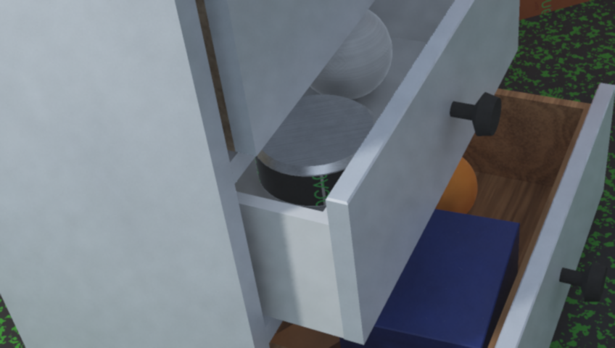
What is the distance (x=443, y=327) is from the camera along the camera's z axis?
57.4cm

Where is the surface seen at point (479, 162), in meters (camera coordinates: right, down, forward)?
(0.146, -0.010, 0.805)

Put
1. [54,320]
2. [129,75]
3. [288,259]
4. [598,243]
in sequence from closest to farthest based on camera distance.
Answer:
1. [129,75]
2. [288,259]
3. [54,320]
4. [598,243]

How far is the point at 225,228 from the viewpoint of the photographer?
47.7cm

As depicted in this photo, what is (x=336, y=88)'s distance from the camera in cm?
66.8

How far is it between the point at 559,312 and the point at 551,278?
8.2cm

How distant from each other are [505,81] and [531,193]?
18.7 cm

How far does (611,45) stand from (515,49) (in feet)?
0.948

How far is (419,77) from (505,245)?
5.94 inches

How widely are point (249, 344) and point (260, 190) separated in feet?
0.429

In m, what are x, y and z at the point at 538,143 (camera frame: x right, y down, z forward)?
(0.187, -0.025, 0.765)

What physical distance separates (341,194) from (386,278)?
9.4 cm

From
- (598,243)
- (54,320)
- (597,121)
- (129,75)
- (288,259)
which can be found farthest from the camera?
(598,243)

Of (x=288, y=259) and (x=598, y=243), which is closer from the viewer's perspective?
(x=288, y=259)

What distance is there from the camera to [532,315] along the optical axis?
0.564 metres

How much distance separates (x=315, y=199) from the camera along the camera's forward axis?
60.5cm

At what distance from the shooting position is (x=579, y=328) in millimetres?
693

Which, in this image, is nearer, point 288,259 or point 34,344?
point 288,259

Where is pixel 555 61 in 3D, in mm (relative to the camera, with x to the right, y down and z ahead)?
(250, -113, 953)

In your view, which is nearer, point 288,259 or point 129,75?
point 129,75

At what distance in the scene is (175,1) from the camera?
1.291 feet

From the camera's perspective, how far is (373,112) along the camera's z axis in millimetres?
687

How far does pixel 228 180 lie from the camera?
18.41 inches
